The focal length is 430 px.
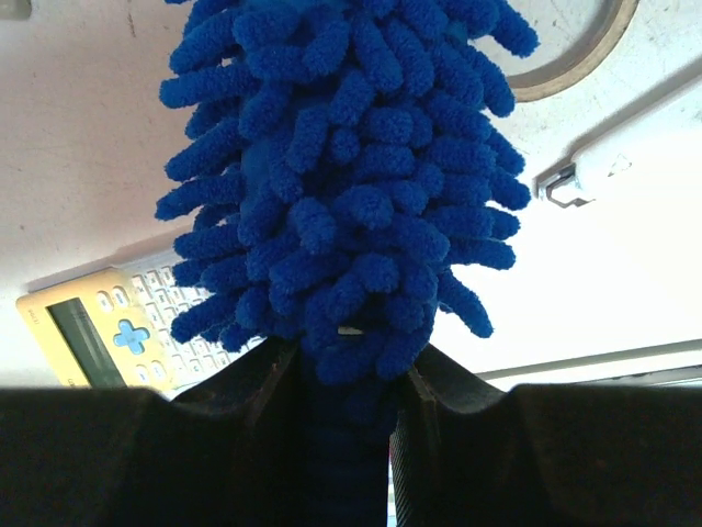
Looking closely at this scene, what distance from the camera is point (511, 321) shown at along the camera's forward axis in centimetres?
23.1

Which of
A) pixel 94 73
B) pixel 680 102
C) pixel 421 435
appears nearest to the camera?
pixel 421 435

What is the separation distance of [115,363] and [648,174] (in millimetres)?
295

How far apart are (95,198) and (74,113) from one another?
0.043 meters

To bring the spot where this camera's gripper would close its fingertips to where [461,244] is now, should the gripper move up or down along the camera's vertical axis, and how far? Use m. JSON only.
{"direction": "up", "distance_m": 0.023}

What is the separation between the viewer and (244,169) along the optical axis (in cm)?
11.2

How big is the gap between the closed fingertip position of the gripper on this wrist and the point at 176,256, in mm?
115

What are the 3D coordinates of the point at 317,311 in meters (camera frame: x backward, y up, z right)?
(-0.103, -0.011, -0.008)

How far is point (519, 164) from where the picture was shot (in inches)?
4.62

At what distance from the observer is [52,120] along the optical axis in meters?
0.219

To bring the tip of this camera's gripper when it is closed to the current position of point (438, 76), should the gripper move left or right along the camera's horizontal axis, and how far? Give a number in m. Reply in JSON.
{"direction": "right", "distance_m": 0.023}

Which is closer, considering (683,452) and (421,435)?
(683,452)

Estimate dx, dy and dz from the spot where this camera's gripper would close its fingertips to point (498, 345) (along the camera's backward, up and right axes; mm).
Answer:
(-87, -27, 83)

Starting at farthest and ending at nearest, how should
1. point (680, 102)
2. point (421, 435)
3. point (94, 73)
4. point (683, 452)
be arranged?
point (94, 73) > point (680, 102) > point (421, 435) > point (683, 452)

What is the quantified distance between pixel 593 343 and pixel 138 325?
248 mm

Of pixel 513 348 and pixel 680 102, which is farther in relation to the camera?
pixel 513 348

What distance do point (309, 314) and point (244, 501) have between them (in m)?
0.048

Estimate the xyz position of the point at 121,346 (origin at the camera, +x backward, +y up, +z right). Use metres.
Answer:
(-0.239, -0.047, -0.129)

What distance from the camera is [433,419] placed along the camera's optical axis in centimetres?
6.2

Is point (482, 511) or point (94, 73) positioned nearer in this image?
point (482, 511)

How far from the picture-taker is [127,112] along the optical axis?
214mm

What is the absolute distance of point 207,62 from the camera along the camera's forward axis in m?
0.111

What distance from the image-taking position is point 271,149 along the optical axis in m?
0.105

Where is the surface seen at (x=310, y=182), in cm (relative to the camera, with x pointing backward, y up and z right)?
(-10.4, 1.9, -1.0)

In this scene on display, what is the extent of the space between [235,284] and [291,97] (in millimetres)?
50

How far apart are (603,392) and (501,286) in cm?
20.0

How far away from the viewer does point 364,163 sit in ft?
0.334
